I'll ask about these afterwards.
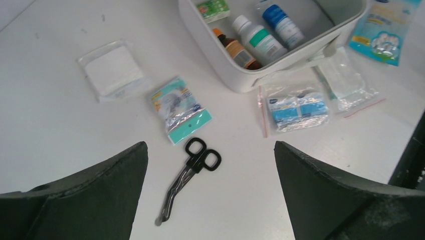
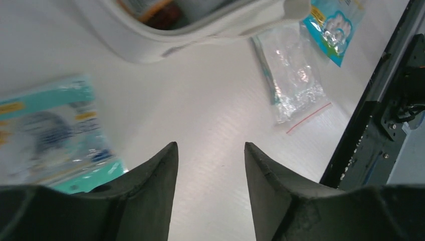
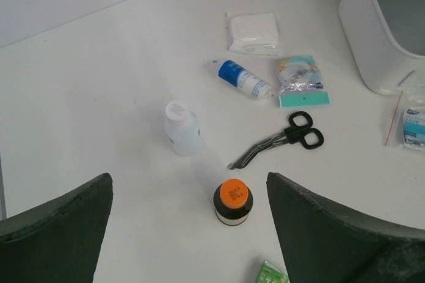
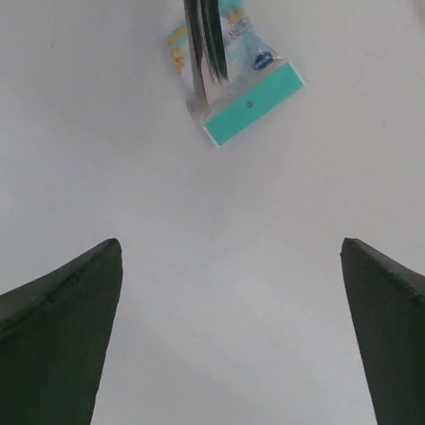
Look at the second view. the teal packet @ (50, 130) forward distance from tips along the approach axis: 1.6 cm
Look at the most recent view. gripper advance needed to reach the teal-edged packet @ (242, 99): 16.1 cm
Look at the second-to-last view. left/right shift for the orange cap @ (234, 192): right: 4.4 cm
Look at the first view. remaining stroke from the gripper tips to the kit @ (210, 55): 23.1 cm
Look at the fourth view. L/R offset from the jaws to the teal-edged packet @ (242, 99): right: 0.6 cm
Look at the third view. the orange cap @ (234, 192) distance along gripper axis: 5.2 cm
